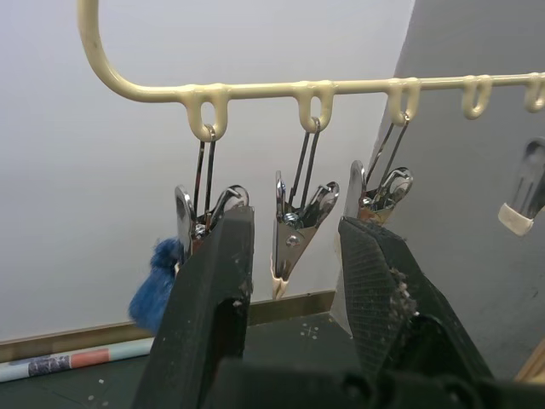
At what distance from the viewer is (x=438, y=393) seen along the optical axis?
47 millimetres

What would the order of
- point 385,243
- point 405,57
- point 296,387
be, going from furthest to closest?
point 405,57
point 385,243
point 296,387

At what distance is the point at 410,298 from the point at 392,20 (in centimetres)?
88.1

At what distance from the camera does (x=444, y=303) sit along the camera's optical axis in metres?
0.068

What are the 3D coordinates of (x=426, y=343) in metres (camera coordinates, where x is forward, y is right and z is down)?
(0.064, 0.029, 0.027)

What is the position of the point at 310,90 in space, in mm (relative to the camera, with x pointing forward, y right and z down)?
(181, 20, -61)

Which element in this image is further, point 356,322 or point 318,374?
point 356,322

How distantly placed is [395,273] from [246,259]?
32 mm

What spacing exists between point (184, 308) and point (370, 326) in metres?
0.041

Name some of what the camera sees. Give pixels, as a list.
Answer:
- silver clip (298, 224)

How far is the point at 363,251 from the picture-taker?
3.34 inches

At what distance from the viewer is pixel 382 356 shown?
69 mm

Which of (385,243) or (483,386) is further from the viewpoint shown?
(385,243)

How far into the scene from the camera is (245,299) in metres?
0.067

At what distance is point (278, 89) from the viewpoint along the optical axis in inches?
6.81

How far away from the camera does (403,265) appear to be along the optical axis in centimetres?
7.4

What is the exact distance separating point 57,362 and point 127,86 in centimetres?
92.3

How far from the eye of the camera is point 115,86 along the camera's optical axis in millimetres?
151
